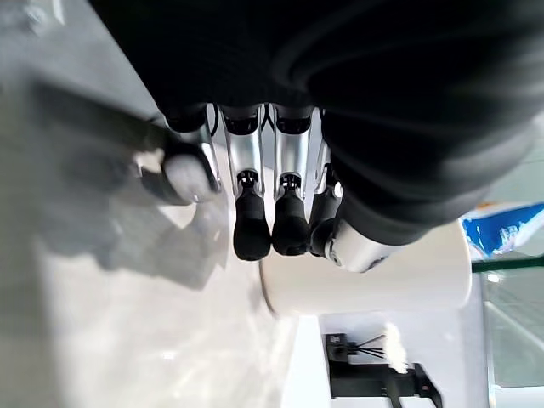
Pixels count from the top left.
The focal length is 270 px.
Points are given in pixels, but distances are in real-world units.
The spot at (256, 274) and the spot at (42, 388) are 6.3 inches apart.
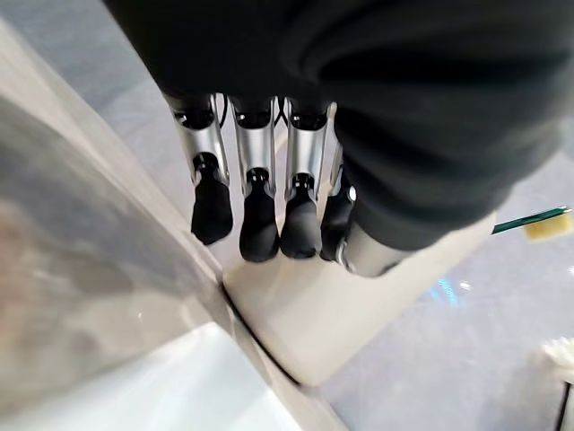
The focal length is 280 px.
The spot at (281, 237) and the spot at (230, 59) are 3.3 inches apart.
